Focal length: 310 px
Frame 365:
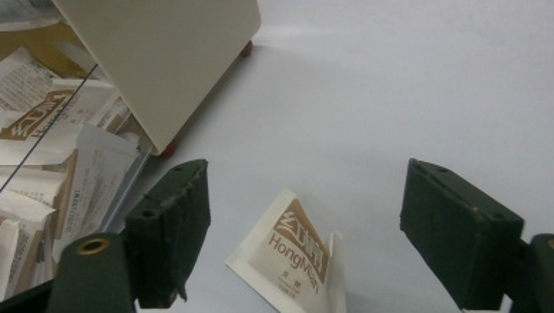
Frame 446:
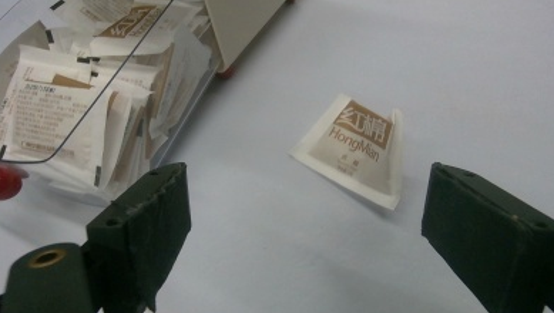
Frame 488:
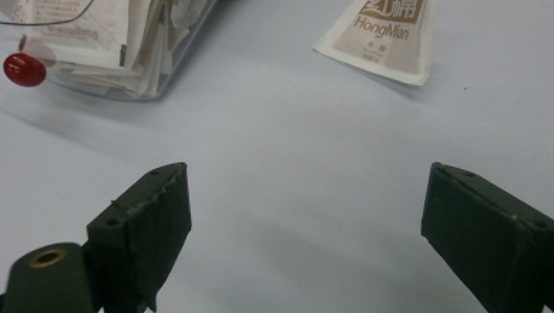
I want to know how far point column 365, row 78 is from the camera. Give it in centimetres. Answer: 16.4 centimeters
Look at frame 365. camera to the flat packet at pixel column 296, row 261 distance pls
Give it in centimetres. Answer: 13.8 centimeters
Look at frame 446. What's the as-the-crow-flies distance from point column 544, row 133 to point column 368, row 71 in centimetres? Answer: 11.0 centimeters
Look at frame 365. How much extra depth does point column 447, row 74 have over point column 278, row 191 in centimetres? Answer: 4.0 centimeters
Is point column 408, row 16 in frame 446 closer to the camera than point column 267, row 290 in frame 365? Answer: no
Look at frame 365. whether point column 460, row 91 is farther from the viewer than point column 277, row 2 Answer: no
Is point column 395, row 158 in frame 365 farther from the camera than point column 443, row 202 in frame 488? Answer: yes
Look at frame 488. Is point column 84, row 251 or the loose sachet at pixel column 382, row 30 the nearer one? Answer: point column 84, row 251
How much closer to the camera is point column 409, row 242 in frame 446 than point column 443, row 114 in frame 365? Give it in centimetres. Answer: 5.2 centimeters
